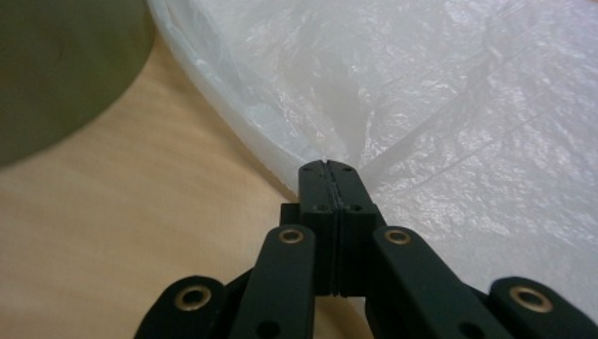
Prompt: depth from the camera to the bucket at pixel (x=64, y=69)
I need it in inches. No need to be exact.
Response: 5 in.

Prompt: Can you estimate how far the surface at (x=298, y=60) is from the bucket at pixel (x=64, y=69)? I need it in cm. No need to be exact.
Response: 10 cm.

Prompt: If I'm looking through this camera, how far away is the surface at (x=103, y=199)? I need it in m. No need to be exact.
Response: 0.12 m.

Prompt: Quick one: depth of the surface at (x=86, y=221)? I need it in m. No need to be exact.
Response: 0.11 m.

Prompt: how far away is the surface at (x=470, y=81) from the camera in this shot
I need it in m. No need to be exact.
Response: 0.15 m.

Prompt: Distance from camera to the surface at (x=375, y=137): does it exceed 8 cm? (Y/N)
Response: Y.

